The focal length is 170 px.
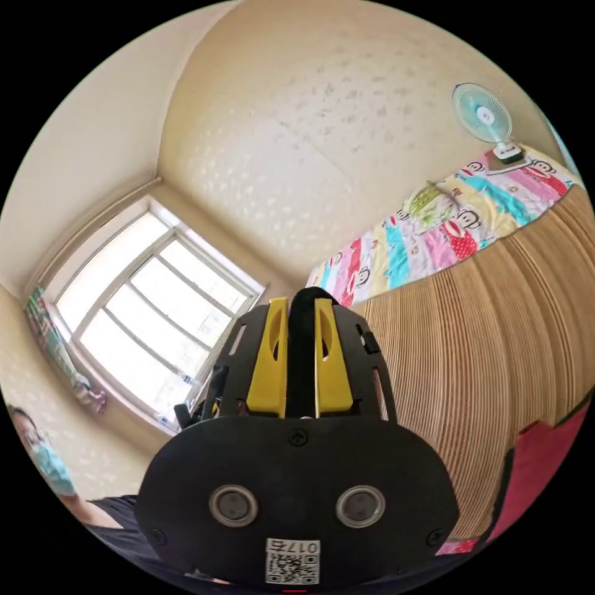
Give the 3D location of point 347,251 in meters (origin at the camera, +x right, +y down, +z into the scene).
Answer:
(0.410, -0.453, 1.411)

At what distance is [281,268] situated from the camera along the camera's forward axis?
2055 mm

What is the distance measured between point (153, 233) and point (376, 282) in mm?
2534

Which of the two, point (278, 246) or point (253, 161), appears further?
point (278, 246)

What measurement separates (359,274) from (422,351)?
0.67 metres

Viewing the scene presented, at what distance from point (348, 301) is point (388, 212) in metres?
0.80

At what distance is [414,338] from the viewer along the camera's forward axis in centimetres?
48.5

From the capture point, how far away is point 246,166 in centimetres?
119.3

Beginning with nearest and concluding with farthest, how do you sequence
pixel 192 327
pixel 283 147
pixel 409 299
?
1. pixel 409 299
2. pixel 283 147
3. pixel 192 327

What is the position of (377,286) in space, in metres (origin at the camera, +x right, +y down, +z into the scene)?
(0.390, -0.093, 0.818)

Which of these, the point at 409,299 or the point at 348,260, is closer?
the point at 409,299

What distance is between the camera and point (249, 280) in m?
1.98

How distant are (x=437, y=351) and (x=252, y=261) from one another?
1.98 m

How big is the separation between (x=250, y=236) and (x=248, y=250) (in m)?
0.22

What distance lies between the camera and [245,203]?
151.1 centimetres

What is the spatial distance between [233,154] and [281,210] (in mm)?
694

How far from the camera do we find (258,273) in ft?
6.57

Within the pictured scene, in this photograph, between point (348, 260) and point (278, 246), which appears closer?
point (348, 260)

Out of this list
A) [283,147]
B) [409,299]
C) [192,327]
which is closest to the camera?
[409,299]

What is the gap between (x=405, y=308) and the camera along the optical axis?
0.59 meters

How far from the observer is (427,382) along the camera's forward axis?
0.36 m

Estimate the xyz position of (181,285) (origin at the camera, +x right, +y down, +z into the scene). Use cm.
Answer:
(-130.0, -21.2, 167.0)

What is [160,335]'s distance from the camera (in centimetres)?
138.5
